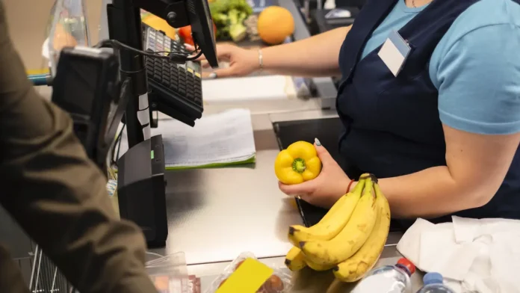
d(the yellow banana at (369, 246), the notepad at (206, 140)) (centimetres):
50
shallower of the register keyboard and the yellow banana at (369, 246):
yellow banana
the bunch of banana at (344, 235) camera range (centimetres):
148
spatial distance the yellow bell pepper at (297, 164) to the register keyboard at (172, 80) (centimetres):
30
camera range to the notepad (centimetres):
186
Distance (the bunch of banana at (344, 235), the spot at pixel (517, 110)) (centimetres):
35
